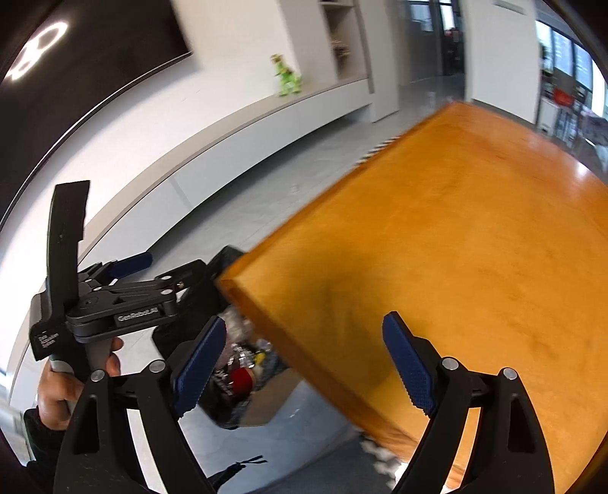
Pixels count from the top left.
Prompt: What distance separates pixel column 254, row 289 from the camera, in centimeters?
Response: 23.0 cm

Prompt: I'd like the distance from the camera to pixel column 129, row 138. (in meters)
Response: 0.688 m

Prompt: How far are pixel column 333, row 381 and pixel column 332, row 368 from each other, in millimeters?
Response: 11 mm

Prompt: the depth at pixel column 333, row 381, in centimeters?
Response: 16.6 cm

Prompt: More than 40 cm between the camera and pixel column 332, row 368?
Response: Nope

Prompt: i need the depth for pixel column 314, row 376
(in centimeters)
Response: 17.4 cm

